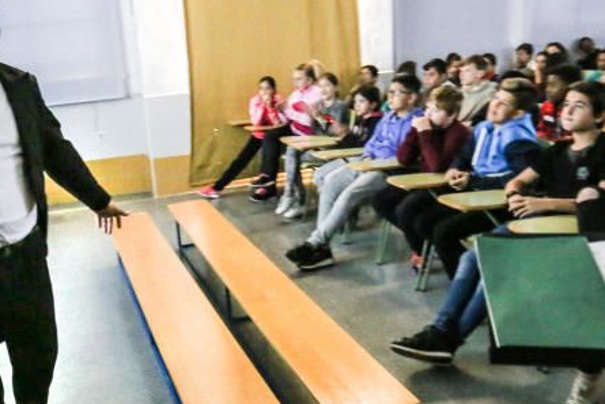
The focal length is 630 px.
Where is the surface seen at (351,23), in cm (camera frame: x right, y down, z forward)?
(43, -166, 614)

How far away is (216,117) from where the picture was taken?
5.79 metres

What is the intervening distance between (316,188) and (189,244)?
4.05 feet

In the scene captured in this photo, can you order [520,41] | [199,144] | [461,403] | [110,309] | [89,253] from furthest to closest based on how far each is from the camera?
1. [520,41]
2. [199,144]
3. [89,253]
4. [110,309]
5. [461,403]

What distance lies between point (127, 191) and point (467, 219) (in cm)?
357

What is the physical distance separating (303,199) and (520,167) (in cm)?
211

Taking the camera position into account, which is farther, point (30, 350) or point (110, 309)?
point (110, 309)

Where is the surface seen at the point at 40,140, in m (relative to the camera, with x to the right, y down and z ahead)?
(-0.72, -0.17, 1.68)

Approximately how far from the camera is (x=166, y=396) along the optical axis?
2461mm

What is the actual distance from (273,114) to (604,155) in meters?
3.19

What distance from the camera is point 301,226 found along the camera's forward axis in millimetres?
4723

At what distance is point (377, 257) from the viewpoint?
13.0 feet

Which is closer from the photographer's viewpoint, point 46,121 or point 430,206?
point 46,121

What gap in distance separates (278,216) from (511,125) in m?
2.15

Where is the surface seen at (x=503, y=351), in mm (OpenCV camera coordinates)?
(289, 220, 953)

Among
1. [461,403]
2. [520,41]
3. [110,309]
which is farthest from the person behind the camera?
[520,41]

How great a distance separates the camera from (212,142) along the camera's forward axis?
19.1 ft

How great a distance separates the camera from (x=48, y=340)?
1.78m

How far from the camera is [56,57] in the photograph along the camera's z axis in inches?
212

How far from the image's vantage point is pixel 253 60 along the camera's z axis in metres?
5.83

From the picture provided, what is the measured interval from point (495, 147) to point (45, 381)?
241 cm

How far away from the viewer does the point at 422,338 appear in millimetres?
2673

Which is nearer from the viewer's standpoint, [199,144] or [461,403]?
[461,403]
